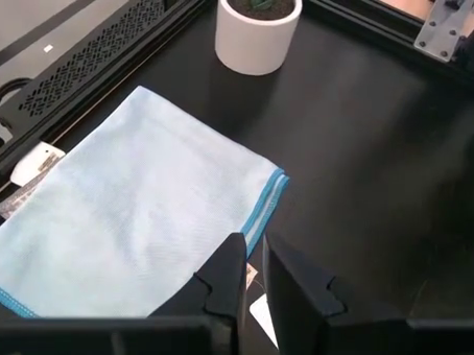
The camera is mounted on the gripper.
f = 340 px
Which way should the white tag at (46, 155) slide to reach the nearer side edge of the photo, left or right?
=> left
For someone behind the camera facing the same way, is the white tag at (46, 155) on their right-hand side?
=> no
